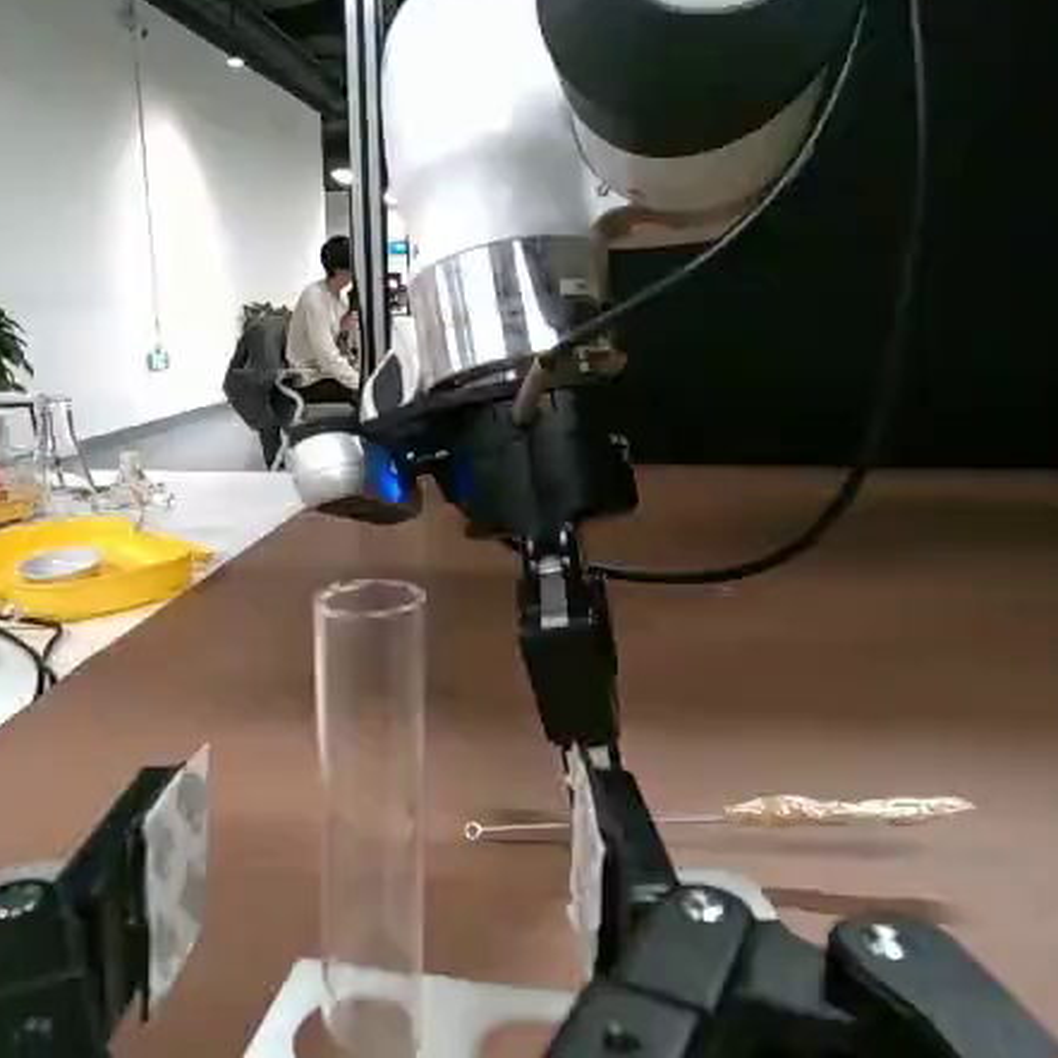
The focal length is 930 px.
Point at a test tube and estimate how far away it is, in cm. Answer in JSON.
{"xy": [369, 621], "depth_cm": 16.5}
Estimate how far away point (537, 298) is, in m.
0.332
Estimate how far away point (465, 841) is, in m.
0.394
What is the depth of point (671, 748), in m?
0.468
